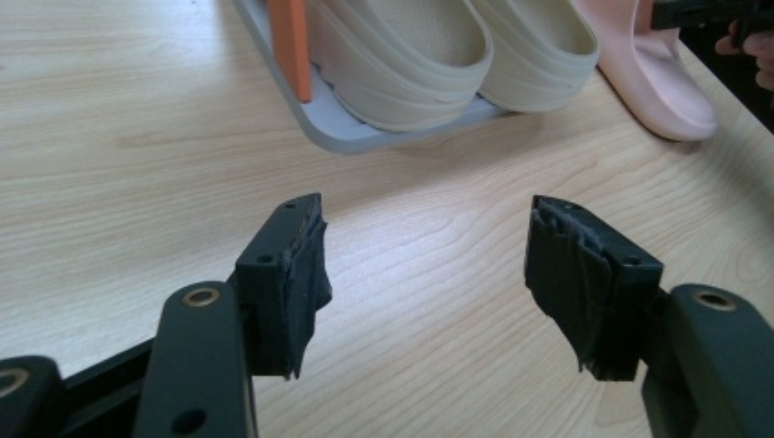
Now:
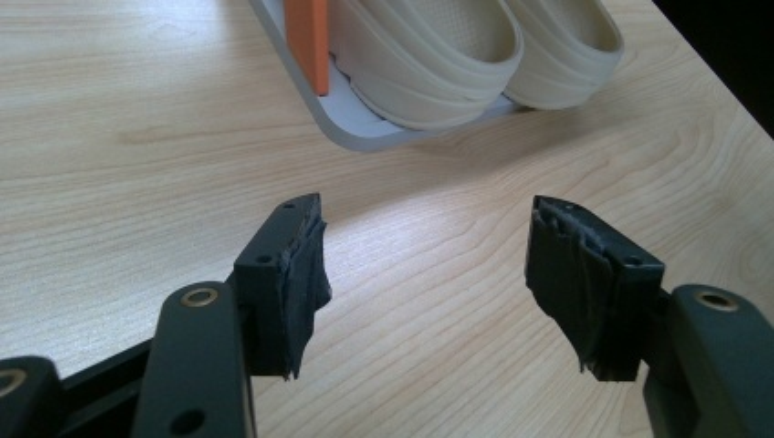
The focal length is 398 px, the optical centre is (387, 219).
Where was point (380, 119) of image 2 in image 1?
[360, 123]
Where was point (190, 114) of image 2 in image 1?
[184, 121]
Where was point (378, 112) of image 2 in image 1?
[359, 117]
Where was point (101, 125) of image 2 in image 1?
[103, 131]
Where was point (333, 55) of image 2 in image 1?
[317, 66]
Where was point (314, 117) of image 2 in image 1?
[299, 123]
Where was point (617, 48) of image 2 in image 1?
[593, 51]
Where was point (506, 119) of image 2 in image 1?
[489, 123]
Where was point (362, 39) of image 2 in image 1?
[340, 49]
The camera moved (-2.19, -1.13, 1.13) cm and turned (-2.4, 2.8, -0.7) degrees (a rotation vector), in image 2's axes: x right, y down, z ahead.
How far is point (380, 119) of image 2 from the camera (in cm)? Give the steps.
Match in image 1: (360, 123)
Lens distortion: small
Corrected for the turn = (360, 123) rotated by (2.4, -2.8, 0.7) degrees = (341, 104)
Disparity in x = 341 − 380 = -39 px
Pixels from centre = 341 − 387 = -46 px
Depth = (focal length × move right − pixels from centre × move ahead) ÷ disparity = (398 × (-2.19) − (-46) × 1.13) ÷ (-39) = (-871.62 − (-51.98)) ÷ (-39) = -819.64 ÷ (-39) = 21.0 cm
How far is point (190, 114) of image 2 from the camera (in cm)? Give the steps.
Match in image 1: (184, 121)
Lens distortion: small
Corrected for the turn = (184, 121) rotated by (2.4, -2.8, 0.7) degrees = (158, 98)
Disparity in x = 158 − 190 = -32 px
Pixels from centre = 158 − 387 = -229 px
Depth = (focal length × move right − pixels from centre × move ahead) ÷ disparity = (398 × (-2.19) − (-229) × 1.13) ÷ (-32) = (-871.62 − (-258.77)) ÷ (-32) = -612.85 ÷ (-32) = 19.2 cm
